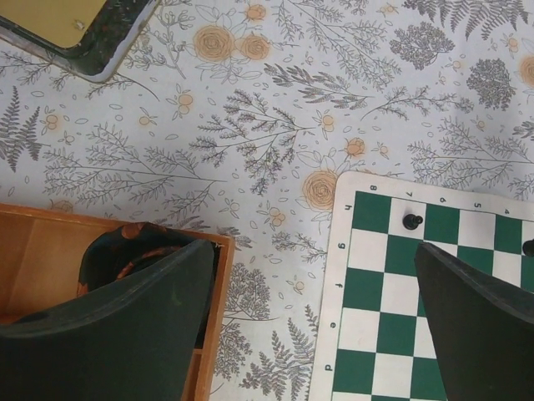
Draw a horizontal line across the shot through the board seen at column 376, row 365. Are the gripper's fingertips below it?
No.
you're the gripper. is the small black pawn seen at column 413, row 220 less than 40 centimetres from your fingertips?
Yes.
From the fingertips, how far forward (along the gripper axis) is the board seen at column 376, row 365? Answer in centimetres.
About 1.7 centimetres, forward only.
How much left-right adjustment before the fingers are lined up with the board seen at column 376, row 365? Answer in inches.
From here, 2.1 inches right.
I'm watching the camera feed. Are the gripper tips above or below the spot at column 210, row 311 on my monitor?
In the picture, the gripper tips are above the spot at column 210, row 311.
